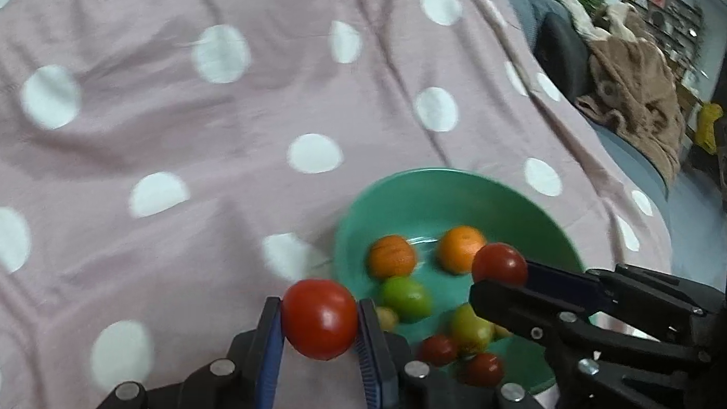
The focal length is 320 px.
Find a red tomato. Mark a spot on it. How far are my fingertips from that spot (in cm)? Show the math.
Where the fingertips would meet: at (322, 311), depth ≈ 13.1 cm
Red tomato: at (317, 309), depth ≈ 10.3 cm
Forward = object depth − fingertip depth = 10.3 − 13.1 = -2.8 cm
Right of the fingertips ≈ -0.1 cm
Down from the fingertips ≈ -0.8 cm
Total distance = √(forward² + right² + down²) = √((-2.8)² + (-0.1)² + (-0.8)²) = 2.9 cm
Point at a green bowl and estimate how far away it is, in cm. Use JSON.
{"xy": [419, 205], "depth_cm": 28.5}
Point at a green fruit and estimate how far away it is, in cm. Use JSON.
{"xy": [404, 295], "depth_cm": 23.8}
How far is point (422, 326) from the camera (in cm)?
24.7
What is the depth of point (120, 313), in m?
0.252
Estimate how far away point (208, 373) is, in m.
0.074
